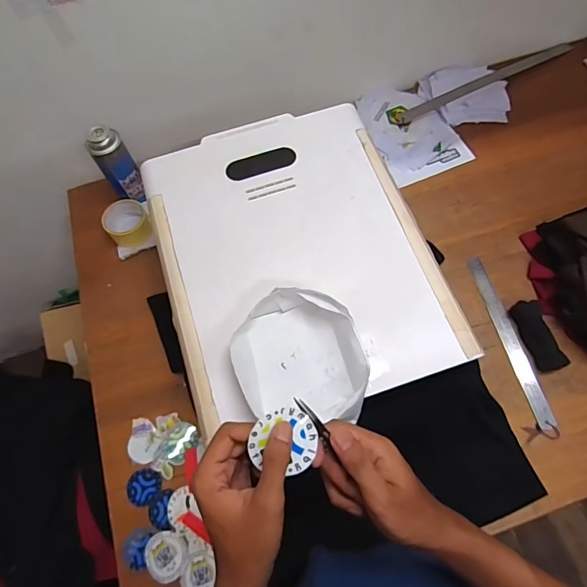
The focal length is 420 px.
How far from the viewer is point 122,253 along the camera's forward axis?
33.62 inches

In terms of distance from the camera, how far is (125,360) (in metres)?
0.754

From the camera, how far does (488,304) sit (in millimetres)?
777

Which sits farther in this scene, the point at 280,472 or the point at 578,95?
the point at 578,95

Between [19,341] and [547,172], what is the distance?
1946 mm

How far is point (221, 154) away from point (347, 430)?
0.541 meters

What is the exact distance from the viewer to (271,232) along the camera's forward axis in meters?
0.669

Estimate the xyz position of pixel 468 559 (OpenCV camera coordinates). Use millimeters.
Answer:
(141, 215, 337)

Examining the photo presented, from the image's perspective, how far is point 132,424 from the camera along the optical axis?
71.3 cm

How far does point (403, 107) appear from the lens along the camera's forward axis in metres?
0.957

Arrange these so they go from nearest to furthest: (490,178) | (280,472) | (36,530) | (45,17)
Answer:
(280,472), (45,17), (36,530), (490,178)

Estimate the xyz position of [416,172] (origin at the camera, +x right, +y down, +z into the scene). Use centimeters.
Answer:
(26.5, -26.1, 90.1)

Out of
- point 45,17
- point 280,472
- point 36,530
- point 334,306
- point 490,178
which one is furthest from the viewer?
point 490,178

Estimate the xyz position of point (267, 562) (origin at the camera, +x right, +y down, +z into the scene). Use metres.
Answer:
(-0.020, 0.207, 0.321)

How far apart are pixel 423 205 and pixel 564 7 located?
25.52 inches

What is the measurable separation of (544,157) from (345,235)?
57.5cm

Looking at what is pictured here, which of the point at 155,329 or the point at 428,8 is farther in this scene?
the point at 428,8

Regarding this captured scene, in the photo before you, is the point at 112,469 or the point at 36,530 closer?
the point at 112,469

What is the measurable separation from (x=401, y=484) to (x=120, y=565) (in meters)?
0.523

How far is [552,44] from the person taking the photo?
1.055 meters

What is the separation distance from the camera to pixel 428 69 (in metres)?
1.113

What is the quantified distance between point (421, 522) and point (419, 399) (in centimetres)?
35.2

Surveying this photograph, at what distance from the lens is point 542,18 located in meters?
1.023
